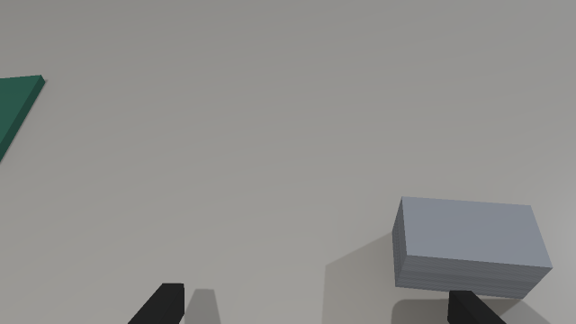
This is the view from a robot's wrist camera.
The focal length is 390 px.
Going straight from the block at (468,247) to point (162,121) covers 20.6 centimetres.
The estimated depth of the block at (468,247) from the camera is 16.0 centimetres.
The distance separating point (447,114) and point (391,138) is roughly 4.7 centimetres.
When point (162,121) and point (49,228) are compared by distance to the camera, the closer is point (49,228).
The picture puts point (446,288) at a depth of 17.7 centimetres.
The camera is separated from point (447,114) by 26.2 centimetres.
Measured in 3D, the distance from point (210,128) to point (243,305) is 12.7 centimetres.
